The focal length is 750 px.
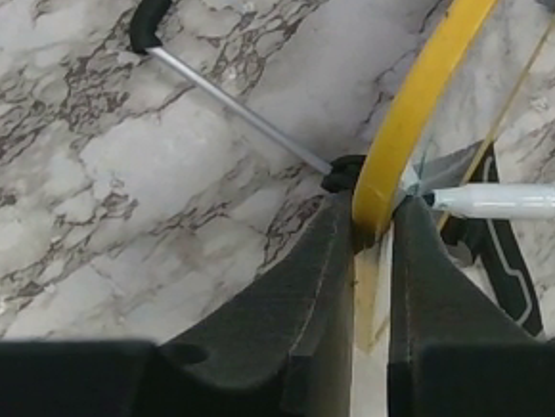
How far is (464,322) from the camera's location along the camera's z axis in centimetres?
8.5

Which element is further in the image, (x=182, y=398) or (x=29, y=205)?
(x=29, y=205)

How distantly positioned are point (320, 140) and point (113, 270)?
0.316ft

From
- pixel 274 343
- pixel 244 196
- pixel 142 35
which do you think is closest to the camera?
pixel 274 343

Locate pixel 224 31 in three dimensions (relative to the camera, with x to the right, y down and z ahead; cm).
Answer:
(-2.2, -7.4, 31.5)

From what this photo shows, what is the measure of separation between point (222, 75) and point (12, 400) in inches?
11.22

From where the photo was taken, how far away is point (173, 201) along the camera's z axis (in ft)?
1.000

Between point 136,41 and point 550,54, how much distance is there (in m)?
0.199

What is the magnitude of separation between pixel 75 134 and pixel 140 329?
0.077 metres

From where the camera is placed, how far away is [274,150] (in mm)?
316

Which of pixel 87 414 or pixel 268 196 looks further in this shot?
pixel 268 196

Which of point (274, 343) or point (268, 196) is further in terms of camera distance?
point (268, 196)

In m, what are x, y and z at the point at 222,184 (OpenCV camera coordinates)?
(-0.021, -0.010, 0.310)

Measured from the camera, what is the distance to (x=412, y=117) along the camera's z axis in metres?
0.106

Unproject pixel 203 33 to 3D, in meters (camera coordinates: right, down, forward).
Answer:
(-0.030, -0.072, 0.312)

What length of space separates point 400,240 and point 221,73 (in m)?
0.207

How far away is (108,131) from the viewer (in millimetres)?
301

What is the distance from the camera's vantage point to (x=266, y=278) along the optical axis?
0.344 feet

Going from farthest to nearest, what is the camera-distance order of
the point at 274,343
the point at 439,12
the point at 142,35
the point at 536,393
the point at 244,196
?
the point at 439,12
the point at 244,196
the point at 142,35
the point at 274,343
the point at 536,393

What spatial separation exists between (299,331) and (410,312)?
0.044ft

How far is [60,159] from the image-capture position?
0.971ft

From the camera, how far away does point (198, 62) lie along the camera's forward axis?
0.312 metres

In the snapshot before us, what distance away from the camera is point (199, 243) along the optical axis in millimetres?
306
